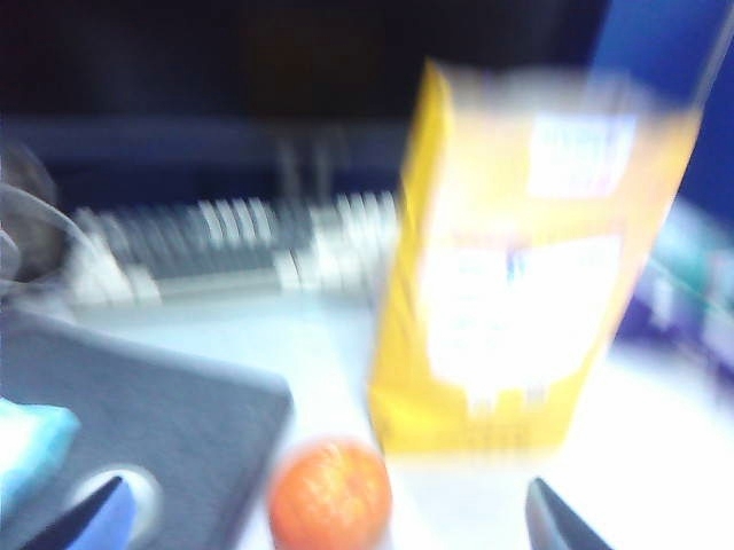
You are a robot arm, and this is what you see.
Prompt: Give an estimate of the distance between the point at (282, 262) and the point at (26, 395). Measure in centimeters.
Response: Around 27.2 cm

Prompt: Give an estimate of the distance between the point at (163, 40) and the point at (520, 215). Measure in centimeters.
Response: Around 35.2 cm

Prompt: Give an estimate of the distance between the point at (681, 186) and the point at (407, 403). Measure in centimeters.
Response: Around 72.7 cm

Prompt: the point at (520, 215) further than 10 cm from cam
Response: Yes

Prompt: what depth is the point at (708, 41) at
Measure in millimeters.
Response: Around 787 mm

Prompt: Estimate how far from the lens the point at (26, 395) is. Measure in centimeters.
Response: Around 38.8 cm

